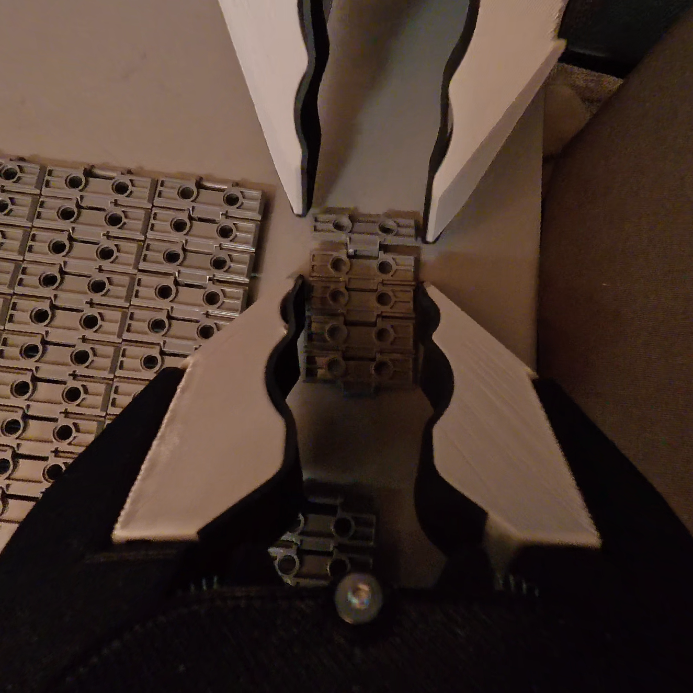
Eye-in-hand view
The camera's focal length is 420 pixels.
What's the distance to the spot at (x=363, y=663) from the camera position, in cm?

roughly 4.8cm

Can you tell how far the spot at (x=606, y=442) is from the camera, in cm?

roughly 7.7cm

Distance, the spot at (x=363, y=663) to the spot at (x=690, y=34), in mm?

roughly 216mm

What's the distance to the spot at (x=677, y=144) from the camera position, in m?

roughly 0.138m

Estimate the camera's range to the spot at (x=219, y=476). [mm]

roughly 74mm

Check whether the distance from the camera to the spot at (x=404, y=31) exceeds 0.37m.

no

